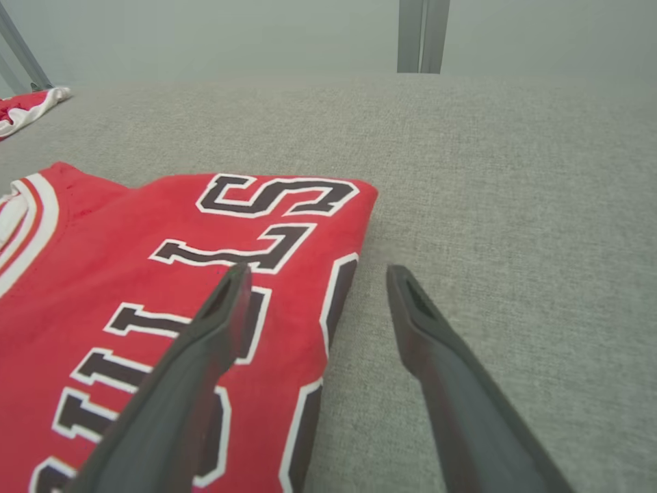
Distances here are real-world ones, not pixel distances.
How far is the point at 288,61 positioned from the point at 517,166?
0.587 metres

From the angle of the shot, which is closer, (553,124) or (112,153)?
(553,124)

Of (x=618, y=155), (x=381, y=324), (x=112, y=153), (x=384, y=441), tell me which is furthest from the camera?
(x=112, y=153)

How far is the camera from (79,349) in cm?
11.4

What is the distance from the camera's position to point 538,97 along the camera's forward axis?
0.265 meters

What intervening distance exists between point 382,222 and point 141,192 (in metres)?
0.127

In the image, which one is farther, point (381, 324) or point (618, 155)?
point (618, 155)

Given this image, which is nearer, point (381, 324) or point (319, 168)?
point (381, 324)

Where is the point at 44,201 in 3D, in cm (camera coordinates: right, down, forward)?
(-16.4, -2.6, 18.0)

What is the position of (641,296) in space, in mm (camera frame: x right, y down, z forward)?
(127, 20, 140)

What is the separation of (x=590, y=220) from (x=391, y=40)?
53.6 centimetres

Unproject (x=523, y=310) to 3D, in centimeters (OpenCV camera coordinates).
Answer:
(7.9, 2.6, 14.1)

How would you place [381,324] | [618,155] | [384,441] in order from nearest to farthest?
[384,441]
[381,324]
[618,155]

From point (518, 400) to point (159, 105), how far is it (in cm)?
36.9

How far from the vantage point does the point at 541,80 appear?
0.970ft

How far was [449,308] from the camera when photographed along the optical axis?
144 mm

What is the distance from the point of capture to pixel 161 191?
0.163m

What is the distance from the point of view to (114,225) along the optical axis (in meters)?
0.155

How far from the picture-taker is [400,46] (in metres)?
0.584

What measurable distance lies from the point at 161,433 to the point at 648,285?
18.4 centimetres

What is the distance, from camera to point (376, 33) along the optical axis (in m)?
0.580

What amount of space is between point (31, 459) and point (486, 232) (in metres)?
0.197

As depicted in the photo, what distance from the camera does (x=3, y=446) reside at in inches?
3.77
